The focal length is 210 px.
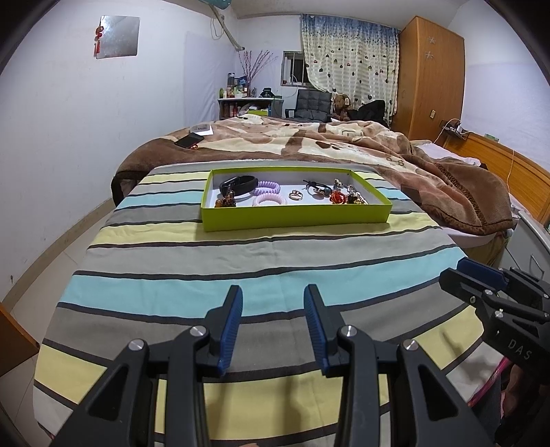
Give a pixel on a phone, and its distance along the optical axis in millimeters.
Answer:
(190, 140), 853 millimeters

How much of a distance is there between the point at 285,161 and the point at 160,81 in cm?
171.8

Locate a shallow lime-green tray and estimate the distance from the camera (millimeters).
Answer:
(296, 216), 267 millimeters

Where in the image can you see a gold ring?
(296,196)

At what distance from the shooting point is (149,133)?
1.41 meters

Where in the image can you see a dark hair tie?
[316, 187]

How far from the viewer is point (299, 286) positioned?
19.8cm

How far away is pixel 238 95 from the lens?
225.3cm

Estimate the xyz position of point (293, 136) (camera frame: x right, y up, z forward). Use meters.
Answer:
(0.111, 0.525, 1.024)

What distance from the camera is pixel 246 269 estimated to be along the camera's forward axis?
21.4 centimetres

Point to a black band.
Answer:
(239, 183)

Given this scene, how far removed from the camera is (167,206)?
1.016 feet

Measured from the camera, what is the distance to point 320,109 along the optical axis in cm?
220.5

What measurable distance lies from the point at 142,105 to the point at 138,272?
1737mm

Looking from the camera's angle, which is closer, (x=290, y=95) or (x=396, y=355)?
(x=396, y=355)

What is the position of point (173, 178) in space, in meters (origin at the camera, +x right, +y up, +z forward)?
(-0.212, 0.123, 0.406)

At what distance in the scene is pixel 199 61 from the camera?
158.8 cm

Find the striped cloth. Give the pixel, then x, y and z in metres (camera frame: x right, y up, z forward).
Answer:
(241, 254), at (-0.034, -0.021, 0.230)

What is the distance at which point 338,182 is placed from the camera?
381 mm

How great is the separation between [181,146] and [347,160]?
28.01 inches

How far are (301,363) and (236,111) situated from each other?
286.0 cm

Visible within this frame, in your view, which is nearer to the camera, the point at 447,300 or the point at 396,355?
the point at 396,355
